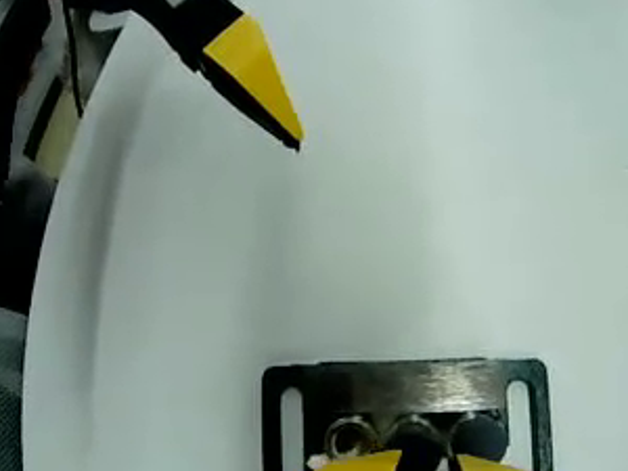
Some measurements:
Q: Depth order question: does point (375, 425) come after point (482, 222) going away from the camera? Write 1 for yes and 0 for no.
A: 0
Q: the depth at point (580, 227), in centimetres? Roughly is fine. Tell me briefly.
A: 21 centimeters from the camera.
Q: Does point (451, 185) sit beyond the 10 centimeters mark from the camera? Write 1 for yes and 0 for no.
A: 1
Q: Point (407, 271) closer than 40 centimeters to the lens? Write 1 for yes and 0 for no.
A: 1
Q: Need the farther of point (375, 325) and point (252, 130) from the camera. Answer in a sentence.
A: Point (252, 130) is more distant.
